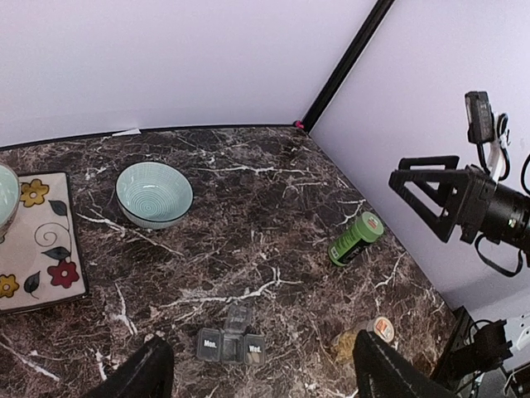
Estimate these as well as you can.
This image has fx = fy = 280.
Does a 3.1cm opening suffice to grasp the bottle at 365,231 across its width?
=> No.
